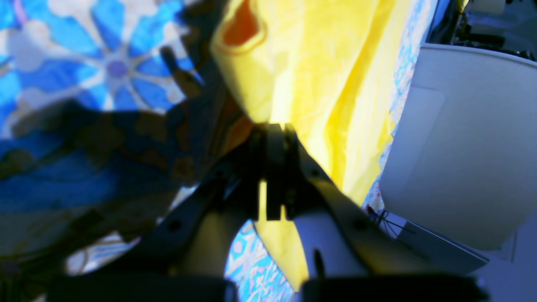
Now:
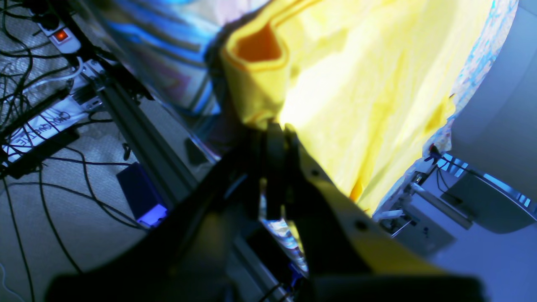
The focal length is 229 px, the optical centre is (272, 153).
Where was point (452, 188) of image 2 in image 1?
[402, 237]
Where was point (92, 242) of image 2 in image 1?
out of view
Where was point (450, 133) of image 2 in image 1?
[380, 193]
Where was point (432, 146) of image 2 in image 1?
[368, 206]
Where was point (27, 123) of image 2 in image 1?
out of view
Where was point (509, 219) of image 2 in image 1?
[457, 261]
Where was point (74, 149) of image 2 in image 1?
out of view
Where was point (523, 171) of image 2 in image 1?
[450, 223]
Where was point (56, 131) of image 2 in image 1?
out of view
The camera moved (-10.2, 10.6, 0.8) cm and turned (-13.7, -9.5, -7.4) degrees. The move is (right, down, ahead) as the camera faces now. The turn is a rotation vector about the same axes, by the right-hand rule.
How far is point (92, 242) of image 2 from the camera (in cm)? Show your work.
In image 1: out of view, so can't triangulate
Depth ~ 98.4 cm
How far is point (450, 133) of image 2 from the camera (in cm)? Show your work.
In image 1: (380, 193)
Lens distortion: small
With the camera's turn undone = (380, 193) rotated by (13.7, 9.5, 7.4) degrees = (425, 156)
Parallax in x = 425 - 450 = -25 px
Pixels from centre = 425 - 272 = 153 px
Depth = (focal length * move right - pixels from centre * move ahead) / parallax = (229 * (-10.2) - 153 * 0.8) / (-25) = (-2335.8 - 122.4) / (-25) = -2458.2 / (-25) = 98.3 cm
